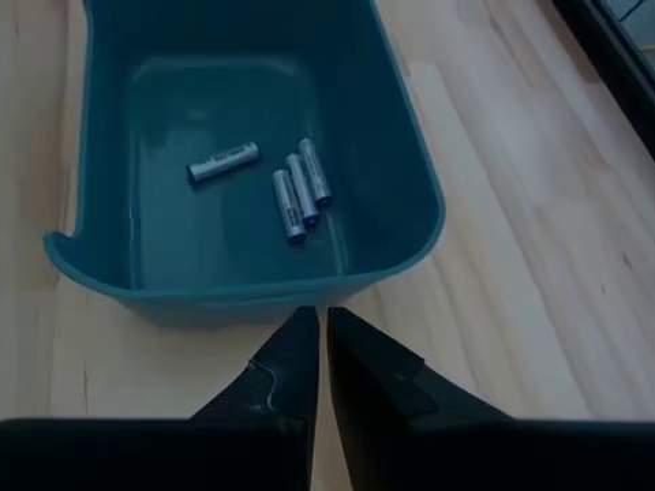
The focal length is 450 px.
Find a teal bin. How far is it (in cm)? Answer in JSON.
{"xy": [219, 74], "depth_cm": 28.5}
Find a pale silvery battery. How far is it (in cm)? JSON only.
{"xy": [294, 162], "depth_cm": 25.4}
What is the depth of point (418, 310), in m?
0.23
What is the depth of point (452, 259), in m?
0.25
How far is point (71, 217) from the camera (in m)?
0.23
